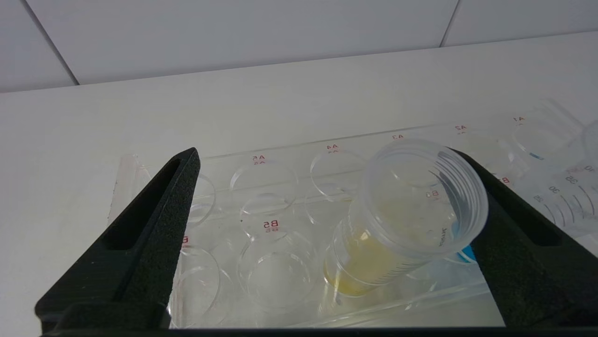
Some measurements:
Operator: Give me the range from the camera to the spot at pixel x=388, y=20.
Robot: Looks like 12.5 in.
Operator: How far away does the spot at pixel x=94, y=277 sit from the point where this was shot?
Robot: 2.5 in, roughly.
Operator: Give me the depth of the spot at pixel x=93, y=142.
Robot: 9.9 in, roughly.
Operator: Could you work out the distance between the spot at pixel x=94, y=277 and the spot at pixel x=91, y=54?
Robot: My estimate is 11.4 in.
